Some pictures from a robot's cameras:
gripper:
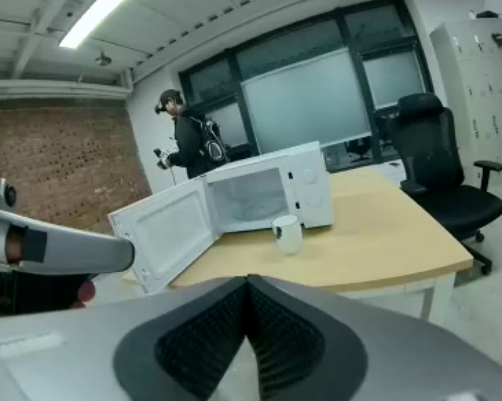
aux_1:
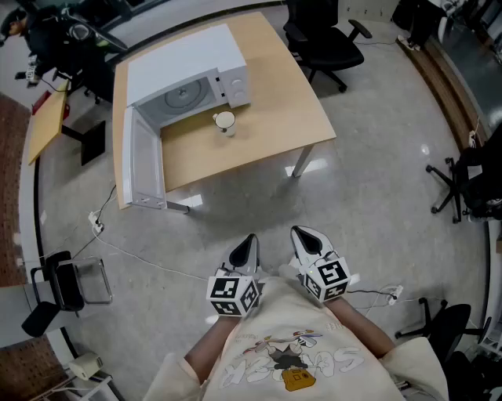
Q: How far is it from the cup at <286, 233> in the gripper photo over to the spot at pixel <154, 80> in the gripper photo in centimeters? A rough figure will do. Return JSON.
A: {"estimate_cm": 365}
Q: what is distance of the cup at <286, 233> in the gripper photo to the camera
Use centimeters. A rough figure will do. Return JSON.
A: {"estimate_cm": 55}
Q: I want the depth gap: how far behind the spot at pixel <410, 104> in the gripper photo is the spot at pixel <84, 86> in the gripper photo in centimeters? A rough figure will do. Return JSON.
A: {"estimate_cm": 111}
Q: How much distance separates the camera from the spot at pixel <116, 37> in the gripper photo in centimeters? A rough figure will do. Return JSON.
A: {"estimate_cm": 193}
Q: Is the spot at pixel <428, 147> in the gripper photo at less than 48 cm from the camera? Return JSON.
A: {"estimate": false}
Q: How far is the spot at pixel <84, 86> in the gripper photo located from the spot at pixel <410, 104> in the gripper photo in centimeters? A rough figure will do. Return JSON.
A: {"estimate_cm": 377}
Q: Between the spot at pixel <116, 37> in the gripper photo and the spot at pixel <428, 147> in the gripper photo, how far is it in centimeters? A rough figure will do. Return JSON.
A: {"estimate_cm": 352}
